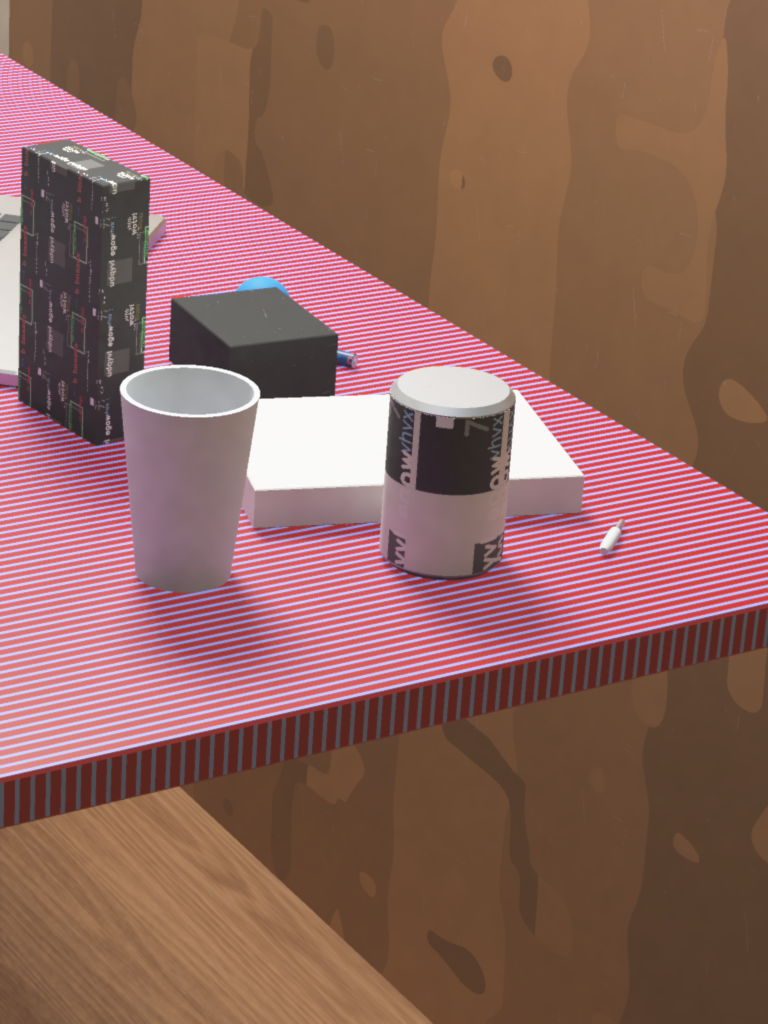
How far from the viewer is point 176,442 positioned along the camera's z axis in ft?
5.562

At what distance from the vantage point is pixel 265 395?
201.1 cm

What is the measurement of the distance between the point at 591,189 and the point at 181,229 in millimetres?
383

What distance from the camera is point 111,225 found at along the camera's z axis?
187.8 centimetres

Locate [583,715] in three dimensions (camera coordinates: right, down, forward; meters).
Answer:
(0.176, 0.180, 2.668)

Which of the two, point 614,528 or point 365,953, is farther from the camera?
point 365,953

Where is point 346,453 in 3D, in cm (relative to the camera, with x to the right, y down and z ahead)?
(-2.3, -3.6, 188.2)

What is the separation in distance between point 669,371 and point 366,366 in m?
0.453

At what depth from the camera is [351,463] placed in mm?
1867

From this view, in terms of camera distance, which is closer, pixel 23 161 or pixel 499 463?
pixel 499 463

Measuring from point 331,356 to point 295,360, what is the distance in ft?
0.088

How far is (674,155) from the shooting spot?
7.946 ft

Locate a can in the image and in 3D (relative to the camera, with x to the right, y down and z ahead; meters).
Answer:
(446, 472), at (0.036, -0.023, 1.749)

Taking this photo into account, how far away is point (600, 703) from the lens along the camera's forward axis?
264.2 cm

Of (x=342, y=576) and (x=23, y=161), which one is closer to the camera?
(x=342, y=576)

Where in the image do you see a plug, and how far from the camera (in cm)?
(611, 538), 183.5 cm

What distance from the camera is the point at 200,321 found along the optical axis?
2.024 m

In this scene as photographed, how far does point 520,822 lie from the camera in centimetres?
278.8

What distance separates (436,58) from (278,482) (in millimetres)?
953
